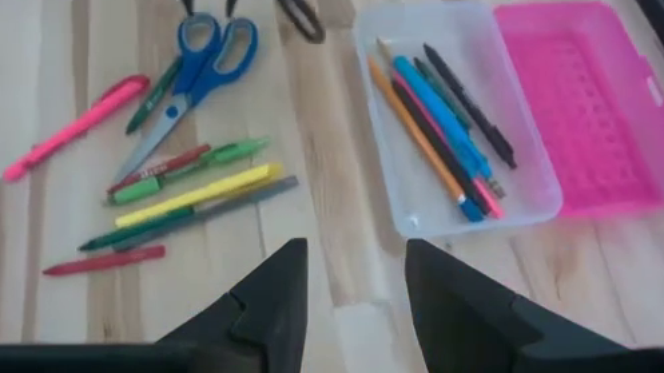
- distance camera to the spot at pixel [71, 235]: 32.4 cm.
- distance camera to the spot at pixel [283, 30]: 42.0 cm.
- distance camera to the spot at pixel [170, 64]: 39.0 cm.
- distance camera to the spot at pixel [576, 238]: 37.3 cm.
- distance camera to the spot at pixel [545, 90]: 42.3 cm.
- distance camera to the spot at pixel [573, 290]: 35.6 cm.
